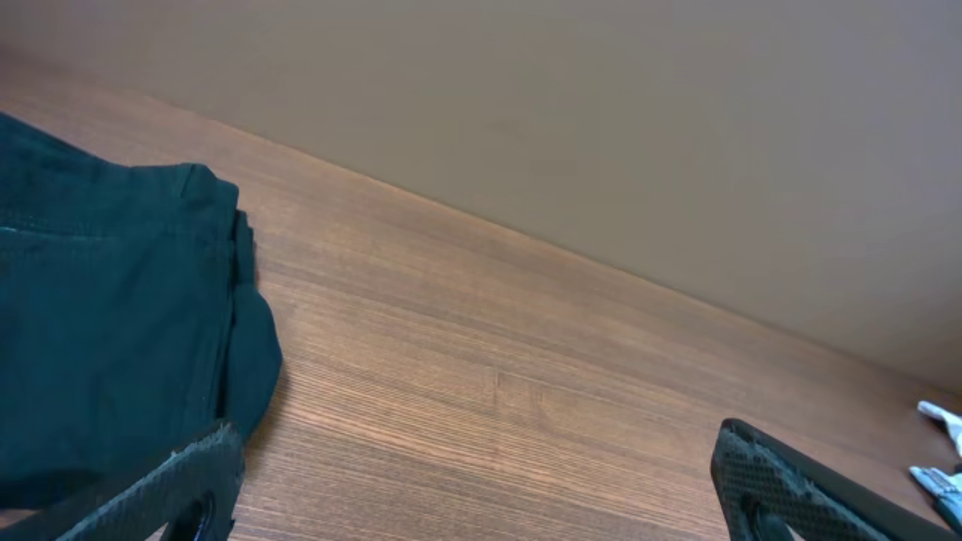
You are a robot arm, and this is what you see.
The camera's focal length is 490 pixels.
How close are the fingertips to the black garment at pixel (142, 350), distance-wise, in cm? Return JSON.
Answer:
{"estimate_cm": 22}
